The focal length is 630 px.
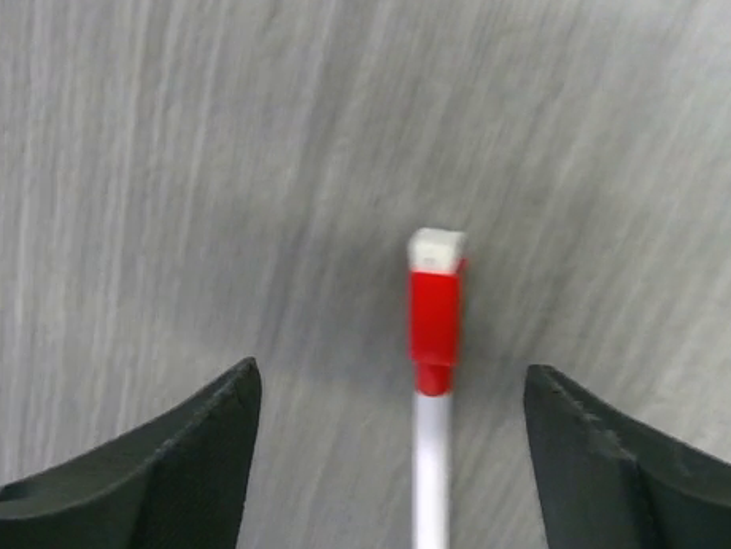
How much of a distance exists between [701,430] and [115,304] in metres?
0.165

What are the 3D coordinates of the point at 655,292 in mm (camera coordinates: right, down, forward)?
(67, 4, 140)

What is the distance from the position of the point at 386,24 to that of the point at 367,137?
25 millimetres

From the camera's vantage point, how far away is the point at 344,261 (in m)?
0.162

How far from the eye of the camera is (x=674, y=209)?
5.27 inches

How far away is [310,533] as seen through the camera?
19.4 centimetres

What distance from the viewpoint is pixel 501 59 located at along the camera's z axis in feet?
0.446

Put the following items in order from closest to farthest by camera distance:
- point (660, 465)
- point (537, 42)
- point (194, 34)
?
point (660, 465) → point (537, 42) → point (194, 34)

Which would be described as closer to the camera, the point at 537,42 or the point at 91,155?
the point at 537,42

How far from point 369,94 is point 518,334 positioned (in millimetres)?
68

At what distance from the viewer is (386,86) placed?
145mm

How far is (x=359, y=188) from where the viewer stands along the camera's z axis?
0.508 feet

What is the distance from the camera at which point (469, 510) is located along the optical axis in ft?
0.571

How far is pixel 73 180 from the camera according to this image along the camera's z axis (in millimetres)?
179

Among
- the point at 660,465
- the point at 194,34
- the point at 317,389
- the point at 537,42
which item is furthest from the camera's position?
the point at 317,389

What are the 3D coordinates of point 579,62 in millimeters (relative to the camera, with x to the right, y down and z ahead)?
(46, -45, 131)

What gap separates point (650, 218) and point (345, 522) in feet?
0.409

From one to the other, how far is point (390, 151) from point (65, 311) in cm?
11.4

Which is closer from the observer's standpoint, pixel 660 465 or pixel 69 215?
pixel 660 465

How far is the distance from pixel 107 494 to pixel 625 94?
0.121 meters

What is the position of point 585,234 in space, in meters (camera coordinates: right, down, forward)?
(0.051, -0.009, 0.141)

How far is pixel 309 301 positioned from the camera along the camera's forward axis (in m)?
0.169

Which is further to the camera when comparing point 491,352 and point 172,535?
point 491,352
